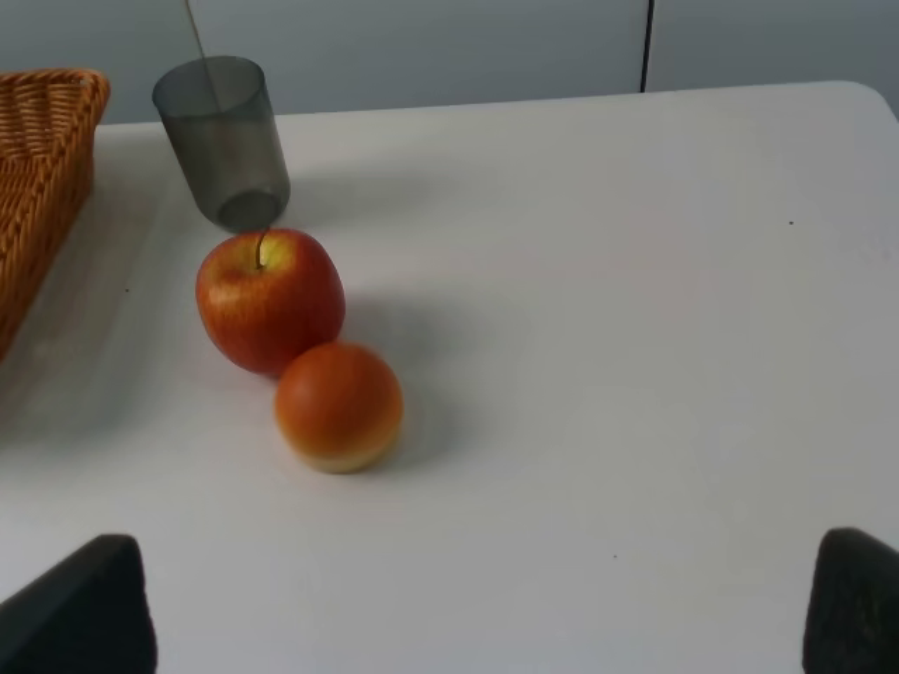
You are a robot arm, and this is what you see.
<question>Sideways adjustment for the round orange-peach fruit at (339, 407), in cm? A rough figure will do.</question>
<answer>6 cm left.</answer>
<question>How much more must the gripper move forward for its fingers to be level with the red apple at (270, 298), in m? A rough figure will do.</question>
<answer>~0.31 m.</answer>
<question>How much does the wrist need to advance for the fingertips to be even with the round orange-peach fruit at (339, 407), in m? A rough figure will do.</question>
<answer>~0.27 m.</answer>
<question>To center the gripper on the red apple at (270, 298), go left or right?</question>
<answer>Left.</answer>
